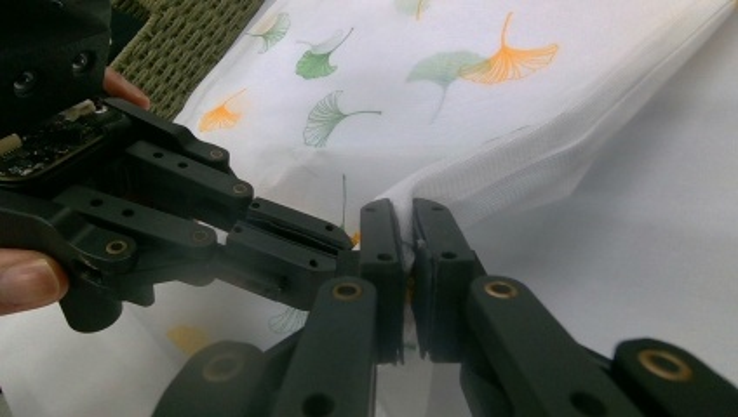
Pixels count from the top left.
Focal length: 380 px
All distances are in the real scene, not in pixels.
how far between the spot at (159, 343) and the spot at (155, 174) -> I get 14.3 cm.
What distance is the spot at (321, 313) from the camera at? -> That's 6.5 cm.
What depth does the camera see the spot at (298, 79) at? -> Estimated at 32.0 cm.
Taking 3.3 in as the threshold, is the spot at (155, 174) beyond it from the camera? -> yes
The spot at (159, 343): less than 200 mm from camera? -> no
